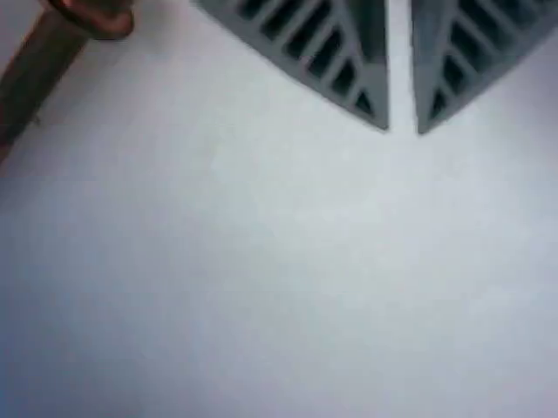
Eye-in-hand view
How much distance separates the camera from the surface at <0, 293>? About 17.1 cm.
